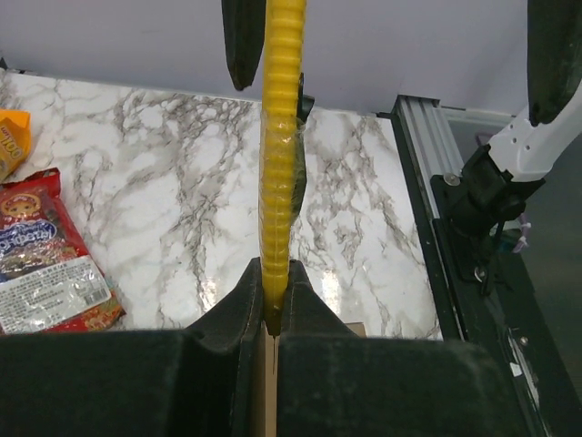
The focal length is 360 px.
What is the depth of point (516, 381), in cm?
44.0
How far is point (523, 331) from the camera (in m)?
0.47
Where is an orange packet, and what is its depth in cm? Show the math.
Location: (15, 122)
Edges: (15, 110), (15, 168)
Size in the image = 168 - 110 = 58 px
True size ≈ 8.2 cm
Distance from the camera = focal length * true size / size in the image = 360 * 8.2 / 58 = 50.9 cm
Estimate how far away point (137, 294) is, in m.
0.43
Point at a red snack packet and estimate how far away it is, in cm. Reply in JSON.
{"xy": [55, 290], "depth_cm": 38.3}
